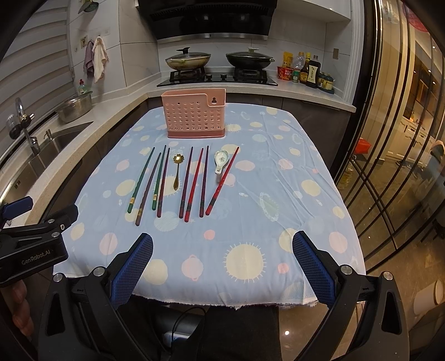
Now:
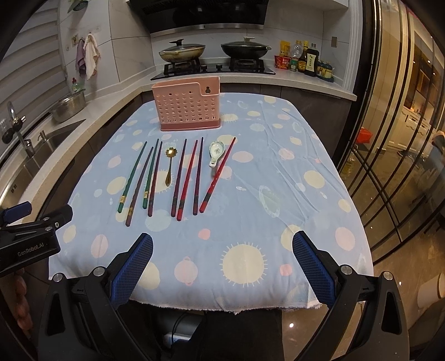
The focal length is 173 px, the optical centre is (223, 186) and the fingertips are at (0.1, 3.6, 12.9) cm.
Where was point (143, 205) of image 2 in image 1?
[153, 207]
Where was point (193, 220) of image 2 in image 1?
[199, 222]
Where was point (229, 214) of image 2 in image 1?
[232, 217]
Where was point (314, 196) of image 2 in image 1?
[310, 203]
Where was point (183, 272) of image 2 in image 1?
[190, 268]
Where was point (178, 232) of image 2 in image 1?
[185, 232]
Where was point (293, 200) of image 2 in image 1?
[290, 206]
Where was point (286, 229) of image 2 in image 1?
[284, 232]
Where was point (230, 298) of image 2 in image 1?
[232, 293]
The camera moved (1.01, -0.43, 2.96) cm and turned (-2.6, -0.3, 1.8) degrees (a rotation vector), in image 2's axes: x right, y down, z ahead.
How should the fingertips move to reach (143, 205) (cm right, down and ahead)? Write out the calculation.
Match in image 1: (153, 207)
Lens distortion: too large to triangulate
Estimated depth ≈ 29.8 cm
Right of the camera ≈ -14.9 cm
Down from the camera ≈ 3.6 cm
Offset = (right, down, depth) - fingertips = (-14.9, 3.6, 29.8) - (0.1, 3.6, 12.9) = (-15.0, 0.0, 16.9) cm
Between the fingers? no
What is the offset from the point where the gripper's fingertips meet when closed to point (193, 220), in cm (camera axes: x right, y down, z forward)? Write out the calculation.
Match in image 1: (199, 222)
Lens distortion: small
Without the rotation = (199, 222) rotated by (2.6, 0.3, -1.8) degrees = (201, 215)
Shift in x = 201 - 193 = 8 px, too small to triangulate
Estimated depth ≈ 28.3 cm
Right of the camera ≈ -5.0 cm
Down from the camera ≈ 5.7 cm
Offset = (right, down, depth) - fingertips = (-5.0, 5.7, 28.3) - (0.1, 3.6, 12.9) = (-5.1, 2.1, 15.4) cm
Between the fingers? no
